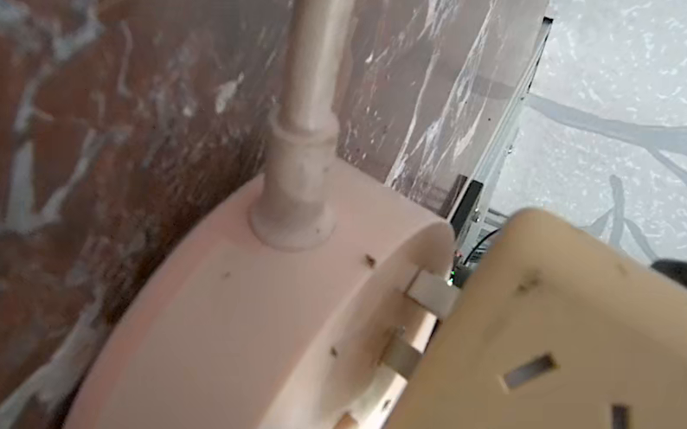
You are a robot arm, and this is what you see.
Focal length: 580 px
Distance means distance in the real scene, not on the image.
distance pixel 411,397 to pixel 649,77 - 0.623m
camera depth of pixel 592,336 - 0.087m
camera depth of pixel 649,77 - 0.619m
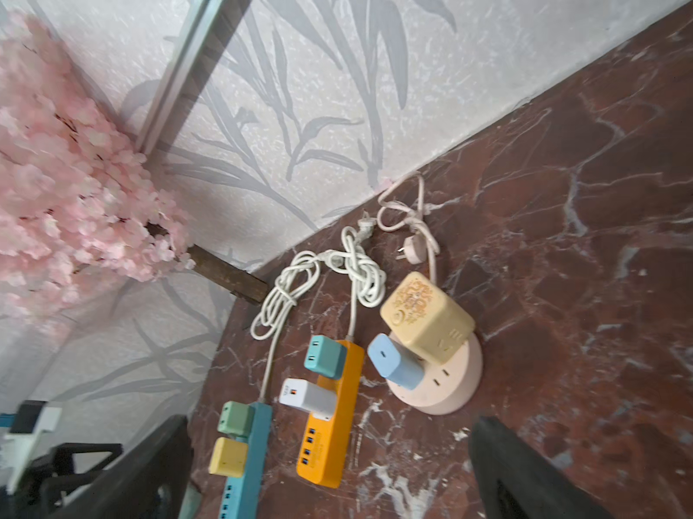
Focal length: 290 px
distance the light-blue plug at 394,362 to the beige cube at 427,323 - 0.051m
camera depth of the beige cube at 427,323 - 0.260m
camera depth of the light-blue plug at 394,362 - 0.282m
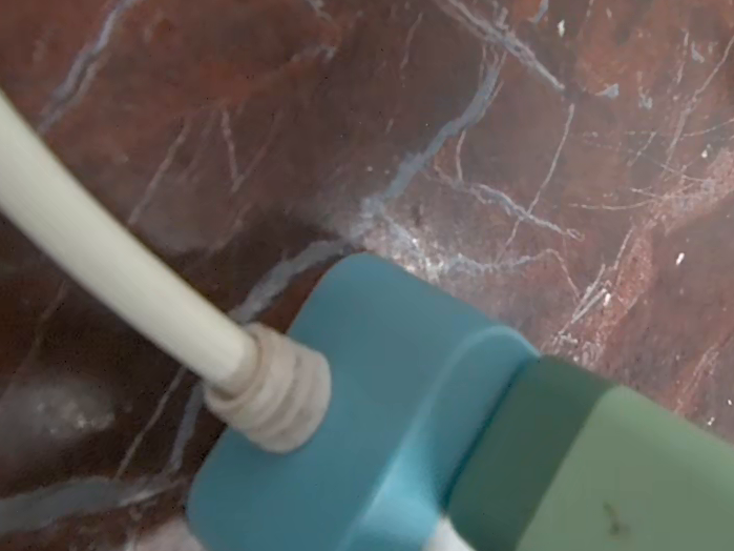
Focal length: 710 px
distance pixel 114,480 to pixel 434,220 - 0.061m
camera depth of pixel 434,220 - 0.121m
camera depth of pixel 63,245 - 0.081m
